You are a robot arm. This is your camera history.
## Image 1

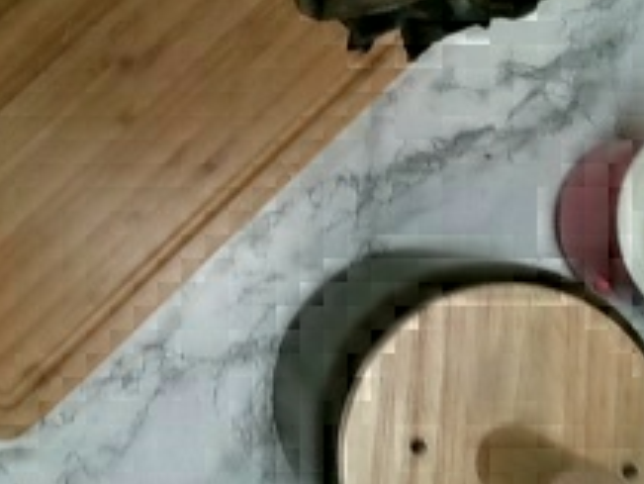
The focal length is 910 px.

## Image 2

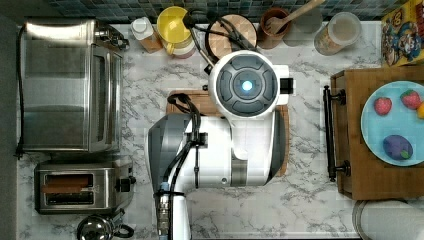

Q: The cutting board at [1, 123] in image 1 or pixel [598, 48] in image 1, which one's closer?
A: the cutting board at [1, 123] in image 1
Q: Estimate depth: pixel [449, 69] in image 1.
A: 54.4cm
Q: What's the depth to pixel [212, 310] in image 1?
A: 51.9cm
